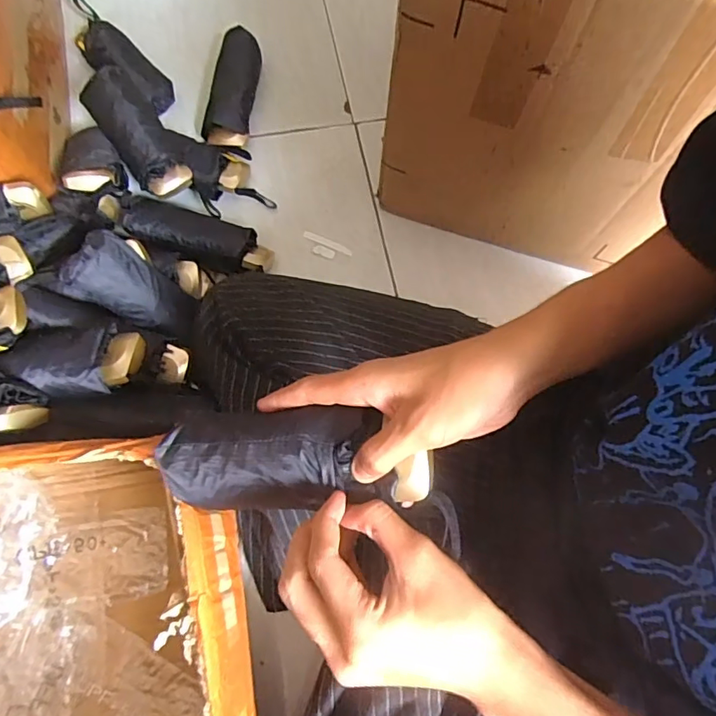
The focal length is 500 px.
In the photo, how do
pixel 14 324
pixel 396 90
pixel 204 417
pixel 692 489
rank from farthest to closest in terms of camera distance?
pixel 396 90 > pixel 14 324 > pixel 204 417 > pixel 692 489

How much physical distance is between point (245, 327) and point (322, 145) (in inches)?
13.70

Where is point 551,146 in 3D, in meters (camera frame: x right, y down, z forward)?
(0.181, -0.198, 0.472)

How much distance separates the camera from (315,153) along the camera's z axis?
684 millimetres

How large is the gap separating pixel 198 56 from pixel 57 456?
2.008 ft

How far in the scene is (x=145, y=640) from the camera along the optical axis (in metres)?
0.488

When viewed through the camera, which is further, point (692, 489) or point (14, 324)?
point (14, 324)

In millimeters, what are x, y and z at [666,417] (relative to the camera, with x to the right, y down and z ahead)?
(148, 29, 243)

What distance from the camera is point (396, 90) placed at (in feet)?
1.592

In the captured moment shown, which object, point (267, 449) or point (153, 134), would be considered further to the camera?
point (153, 134)

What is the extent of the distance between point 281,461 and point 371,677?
12.0 centimetres

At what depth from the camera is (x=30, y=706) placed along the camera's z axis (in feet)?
1.494

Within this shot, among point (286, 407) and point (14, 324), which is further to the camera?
point (14, 324)

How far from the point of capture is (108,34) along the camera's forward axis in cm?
64.4

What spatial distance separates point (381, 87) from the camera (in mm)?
717

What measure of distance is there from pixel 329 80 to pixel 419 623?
2.355 feet

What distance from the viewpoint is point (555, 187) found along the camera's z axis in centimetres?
52.1

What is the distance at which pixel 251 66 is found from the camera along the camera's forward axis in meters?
0.693

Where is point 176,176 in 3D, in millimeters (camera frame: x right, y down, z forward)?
(-213, -212, 590)

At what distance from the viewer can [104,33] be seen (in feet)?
2.105

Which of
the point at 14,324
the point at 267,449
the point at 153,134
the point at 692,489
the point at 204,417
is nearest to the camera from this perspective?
the point at 692,489

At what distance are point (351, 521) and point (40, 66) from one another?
0.656 meters

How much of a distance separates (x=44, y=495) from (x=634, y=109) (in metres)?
0.648
